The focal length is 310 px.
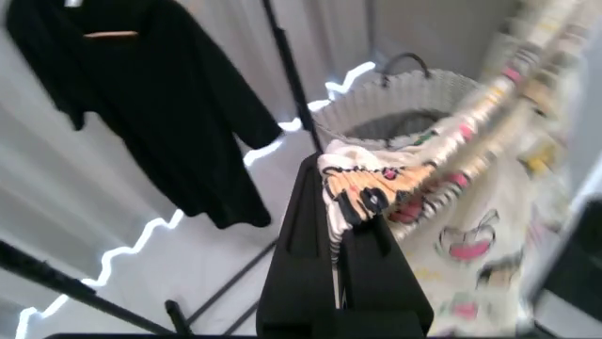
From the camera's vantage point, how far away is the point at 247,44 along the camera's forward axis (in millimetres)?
1089

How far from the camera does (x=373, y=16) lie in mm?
1532

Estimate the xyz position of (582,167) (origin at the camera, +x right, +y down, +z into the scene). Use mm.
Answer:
(735, -18, 788)

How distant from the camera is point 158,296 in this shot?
1157mm

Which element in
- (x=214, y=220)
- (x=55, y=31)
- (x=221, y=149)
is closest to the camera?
(x=55, y=31)

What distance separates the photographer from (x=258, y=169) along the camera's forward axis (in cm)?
142.9

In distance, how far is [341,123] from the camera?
1038 millimetres

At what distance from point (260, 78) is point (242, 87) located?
679 millimetres

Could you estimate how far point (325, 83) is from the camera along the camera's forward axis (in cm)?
137.2

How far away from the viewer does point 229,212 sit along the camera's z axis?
0.831 metres

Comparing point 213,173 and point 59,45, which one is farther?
point 213,173

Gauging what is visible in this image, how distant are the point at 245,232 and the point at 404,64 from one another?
2.785ft

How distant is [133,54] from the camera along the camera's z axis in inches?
19.25

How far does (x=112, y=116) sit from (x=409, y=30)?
1.461 metres

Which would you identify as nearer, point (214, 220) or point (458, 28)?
point (214, 220)

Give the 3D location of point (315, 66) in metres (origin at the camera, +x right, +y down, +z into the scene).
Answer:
(0.075, -0.453, 1.299)

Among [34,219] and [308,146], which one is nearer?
[34,219]

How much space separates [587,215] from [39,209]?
1.320 meters

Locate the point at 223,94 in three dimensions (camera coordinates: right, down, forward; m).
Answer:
(-0.131, -0.139, 0.540)

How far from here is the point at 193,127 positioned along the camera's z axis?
0.596 metres

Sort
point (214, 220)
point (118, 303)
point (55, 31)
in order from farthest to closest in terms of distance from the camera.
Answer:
point (118, 303), point (214, 220), point (55, 31)

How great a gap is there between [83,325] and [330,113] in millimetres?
1159

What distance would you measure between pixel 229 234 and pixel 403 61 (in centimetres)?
90.5
